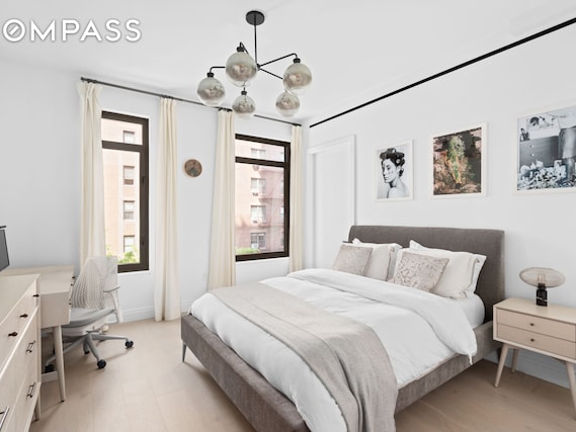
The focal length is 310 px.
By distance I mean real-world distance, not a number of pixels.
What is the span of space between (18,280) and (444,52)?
387 centimetres

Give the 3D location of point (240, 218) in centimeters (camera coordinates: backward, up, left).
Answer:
(-481, -3, 75)

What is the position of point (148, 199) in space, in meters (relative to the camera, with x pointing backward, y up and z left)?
(-3.89, 0.21, 1.78)

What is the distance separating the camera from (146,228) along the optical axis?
3902 mm

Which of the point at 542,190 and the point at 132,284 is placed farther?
the point at 132,284

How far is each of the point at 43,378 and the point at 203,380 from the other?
46.4 inches

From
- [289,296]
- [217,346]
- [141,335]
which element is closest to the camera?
[217,346]

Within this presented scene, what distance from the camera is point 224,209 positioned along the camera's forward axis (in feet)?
14.2

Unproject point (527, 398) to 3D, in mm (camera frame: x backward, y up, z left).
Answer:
(-2273, -1323, -1740)

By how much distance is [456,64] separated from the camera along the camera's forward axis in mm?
3102

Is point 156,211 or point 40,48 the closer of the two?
point 40,48

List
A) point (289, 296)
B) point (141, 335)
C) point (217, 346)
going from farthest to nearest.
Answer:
1. point (141, 335)
2. point (289, 296)
3. point (217, 346)

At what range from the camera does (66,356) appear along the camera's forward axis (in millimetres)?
2893

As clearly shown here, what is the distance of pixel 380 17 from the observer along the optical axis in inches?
98.7

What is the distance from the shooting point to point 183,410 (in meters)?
2.10

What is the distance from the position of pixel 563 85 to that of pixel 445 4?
1119 mm

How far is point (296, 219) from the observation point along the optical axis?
513 centimetres

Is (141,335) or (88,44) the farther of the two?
(141,335)

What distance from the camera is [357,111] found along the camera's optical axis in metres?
4.21

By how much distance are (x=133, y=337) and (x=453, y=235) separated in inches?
138

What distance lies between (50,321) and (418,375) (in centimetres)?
249

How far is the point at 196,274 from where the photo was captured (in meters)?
4.20

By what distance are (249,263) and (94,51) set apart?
3227 mm
